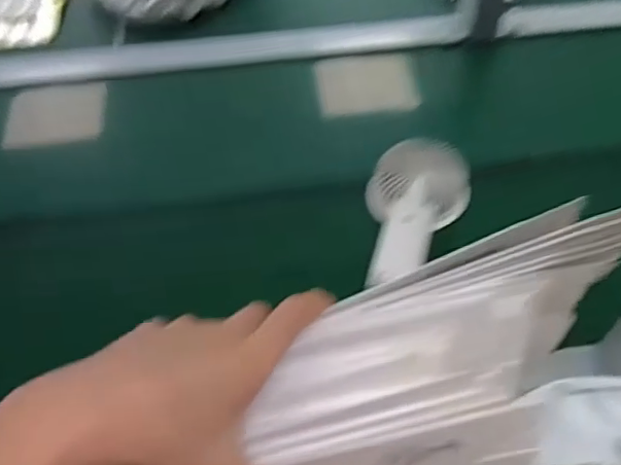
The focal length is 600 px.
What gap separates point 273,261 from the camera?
49.8 cm

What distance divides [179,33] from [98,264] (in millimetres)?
308

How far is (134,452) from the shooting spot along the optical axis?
247 mm

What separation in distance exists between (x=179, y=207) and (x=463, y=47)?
43.6 centimetres

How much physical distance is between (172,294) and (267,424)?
0.578 m

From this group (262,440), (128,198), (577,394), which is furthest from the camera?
(128,198)

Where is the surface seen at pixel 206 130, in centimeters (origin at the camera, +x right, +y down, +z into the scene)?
(-15.5, -15.1, 91.2)

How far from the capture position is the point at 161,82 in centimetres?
85.8

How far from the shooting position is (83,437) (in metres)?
0.234

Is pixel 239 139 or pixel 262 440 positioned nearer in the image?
pixel 262 440

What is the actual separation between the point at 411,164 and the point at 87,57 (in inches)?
16.42

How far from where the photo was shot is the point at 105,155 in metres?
0.787

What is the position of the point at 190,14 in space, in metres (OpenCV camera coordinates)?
(-0.142, -0.256, 0.734)

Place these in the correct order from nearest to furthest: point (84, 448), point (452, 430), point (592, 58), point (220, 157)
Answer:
point (84, 448)
point (452, 430)
point (592, 58)
point (220, 157)

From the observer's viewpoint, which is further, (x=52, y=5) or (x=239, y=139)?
(x=239, y=139)

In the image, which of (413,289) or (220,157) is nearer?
(413,289)

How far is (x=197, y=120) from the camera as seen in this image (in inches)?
35.56

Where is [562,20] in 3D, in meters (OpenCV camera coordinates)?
(0.311, -0.260, 0.752)

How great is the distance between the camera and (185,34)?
0.781 metres

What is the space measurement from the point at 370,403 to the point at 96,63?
57.2cm

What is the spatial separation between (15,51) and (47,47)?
36mm

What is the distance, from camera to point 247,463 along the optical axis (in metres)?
0.287

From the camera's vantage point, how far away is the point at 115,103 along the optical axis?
2.654 feet
